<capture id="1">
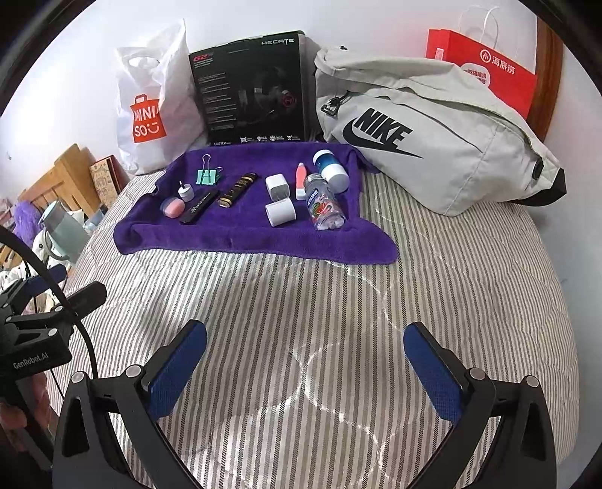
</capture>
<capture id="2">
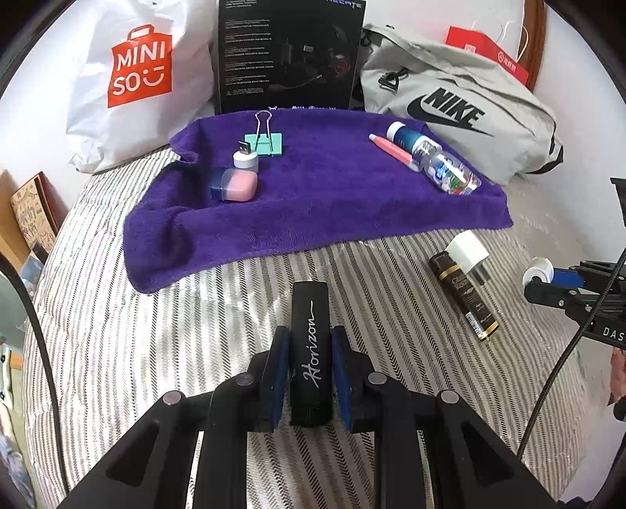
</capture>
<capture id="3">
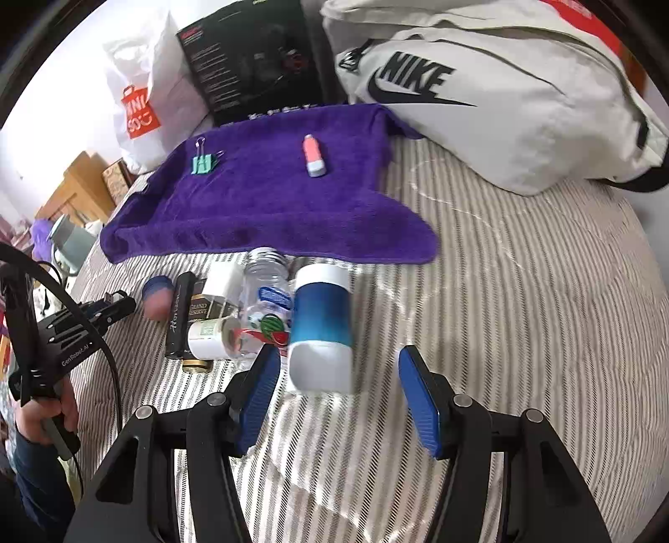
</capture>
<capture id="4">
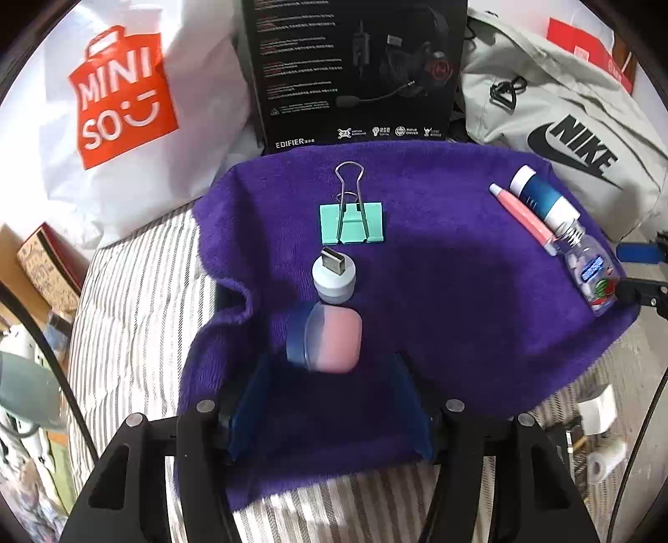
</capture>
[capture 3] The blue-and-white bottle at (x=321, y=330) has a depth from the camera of 13.2 centimeters.
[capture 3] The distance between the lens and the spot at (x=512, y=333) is 14.0 centimeters.
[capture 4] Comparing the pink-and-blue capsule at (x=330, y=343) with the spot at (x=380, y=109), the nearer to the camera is the pink-and-blue capsule at (x=330, y=343).
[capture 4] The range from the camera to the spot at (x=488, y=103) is 19.1 centimeters.
